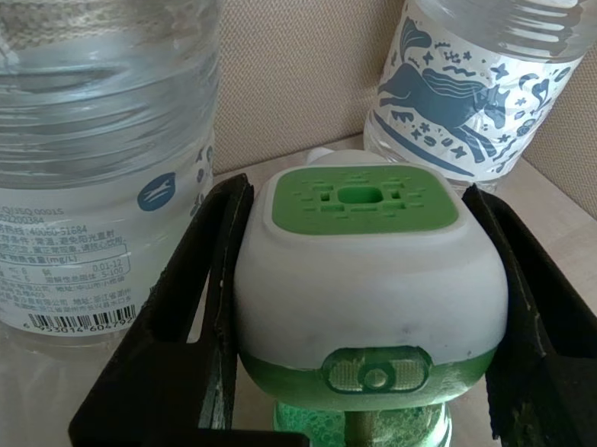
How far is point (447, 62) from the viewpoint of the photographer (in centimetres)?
17.1

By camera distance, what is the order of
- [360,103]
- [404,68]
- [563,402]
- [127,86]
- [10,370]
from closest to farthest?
[563,402] < [127,86] < [10,370] < [404,68] < [360,103]

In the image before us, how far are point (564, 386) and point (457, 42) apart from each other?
0.426 ft

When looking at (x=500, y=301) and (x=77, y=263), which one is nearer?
(x=500, y=301)

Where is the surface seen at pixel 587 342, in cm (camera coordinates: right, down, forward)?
(4.7, 1.9, 7.8)

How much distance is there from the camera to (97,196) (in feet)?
0.34

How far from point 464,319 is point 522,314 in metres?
0.01

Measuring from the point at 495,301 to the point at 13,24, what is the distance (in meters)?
0.09

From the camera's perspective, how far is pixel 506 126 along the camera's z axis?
182 mm

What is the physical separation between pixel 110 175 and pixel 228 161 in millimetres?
118

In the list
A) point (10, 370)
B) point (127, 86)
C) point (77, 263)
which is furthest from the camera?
point (10, 370)

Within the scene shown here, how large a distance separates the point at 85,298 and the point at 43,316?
0.01 meters

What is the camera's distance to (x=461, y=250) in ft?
0.28

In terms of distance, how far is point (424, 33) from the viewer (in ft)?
0.57

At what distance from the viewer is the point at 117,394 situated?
0.234 feet

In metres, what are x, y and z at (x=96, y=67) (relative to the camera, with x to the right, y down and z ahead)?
(-0.035, -0.027, 0.086)

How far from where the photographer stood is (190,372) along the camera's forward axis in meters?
0.07

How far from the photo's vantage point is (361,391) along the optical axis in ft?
0.27

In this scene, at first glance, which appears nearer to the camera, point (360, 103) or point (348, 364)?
point (348, 364)

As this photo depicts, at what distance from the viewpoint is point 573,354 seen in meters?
0.08

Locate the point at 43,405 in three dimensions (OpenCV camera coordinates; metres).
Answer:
(-0.075, 0.054, 0.147)

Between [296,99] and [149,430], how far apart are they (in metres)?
0.17

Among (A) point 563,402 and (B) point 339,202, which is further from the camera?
(B) point 339,202
